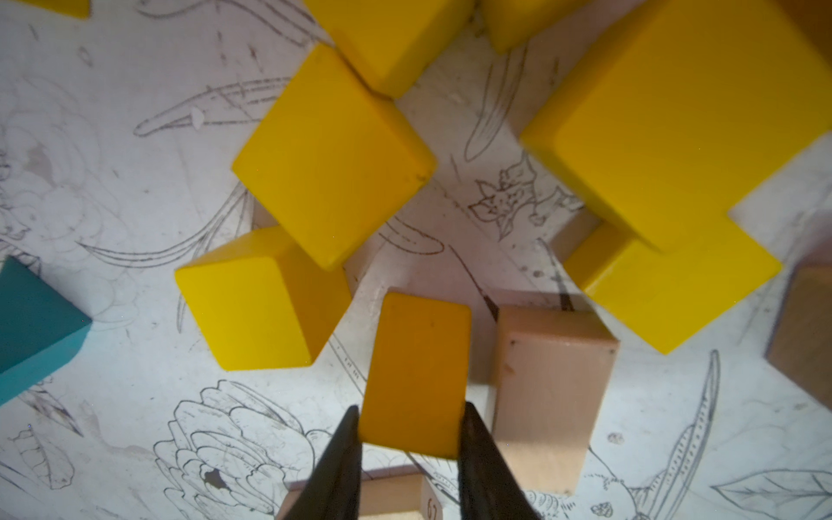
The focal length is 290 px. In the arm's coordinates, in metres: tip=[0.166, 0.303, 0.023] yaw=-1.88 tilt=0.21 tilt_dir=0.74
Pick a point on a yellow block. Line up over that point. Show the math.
Yellow block: at (333, 163)
Where the gripper would land: (418, 381)
Error right in the picture ≈ -0.013 m
Error up in the picture ≈ 0.077 m
Picture right, in the arm's axes = (cos(yaw), sin(yaw)) = (cos(-1.88), sin(-1.88)) = (-0.304, -0.953)
Picture up, in the arm's axes = (-sin(yaw), cos(yaw)) = (0.953, -0.304)
Move = error right × picture right + error up × picture up = -0.013 × (-0.304, -0.953) + 0.077 × (0.953, -0.304) = (0.077, -0.011) m
Goal = tip + move = (0.166, 0.303) + (0.077, -0.011) = (0.243, 0.292) m
Length of the move = √(0.077² + (-0.011)²) = 0.078 m
Lined up already (within 0.02 m)? 0.078 ≥ 0.02, so no
